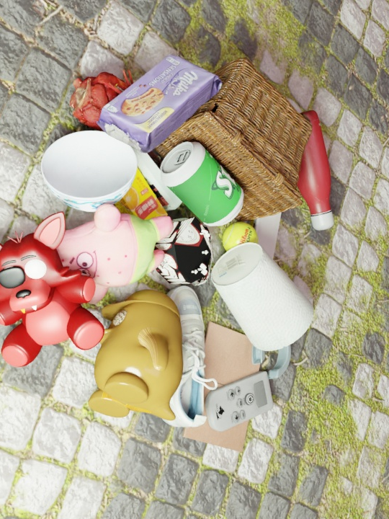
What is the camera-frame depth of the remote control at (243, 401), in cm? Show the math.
Opposite edges: (206, 416), (270, 388)
Actual span across the line of sight ≈ 12.9 cm
Span in pixels = √((270 − 206)² + (416 − 388)²) = 70 px
Focal length ≈ 660 px
Distance from the camera = focal length × actual span / span in pixels = 660 × 12.9 / 70 = 121.6 cm
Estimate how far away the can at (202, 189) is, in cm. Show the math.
Opposite edges: (170, 149), (234, 219)
Actual span across the line of sight ≈ 15.7 cm
Span in pixels = √((234 − 170)² + (219 − 149)²) = 95 px
Distance from the camera = focal length × actual span / span in pixels = 660 × 15.7 / 95 = 109.1 cm
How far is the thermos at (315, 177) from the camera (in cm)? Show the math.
Opposite edges: (310, 110), (318, 230)
Actual span across the line of sight ≈ 24.4 cm
Span in pixels = √((318 − 310)² + (230 − 110)²) = 120 px
Distance from the camera = focal length × actual span / span in pixels = 660 × 24.4 / 120 = 134.2 cm
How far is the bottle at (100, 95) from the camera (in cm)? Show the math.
Opposite edges: (126, 70), (87, 126)
Actual span across the line of sight ≈ 11.0 cm
Span in pixels = √((126 − 87)² + (126 − 70)²) = 68 px
Distance from the camera = focal length × actual span / span in pixels = 660 × 11.0 / 68 = 106.8 cm
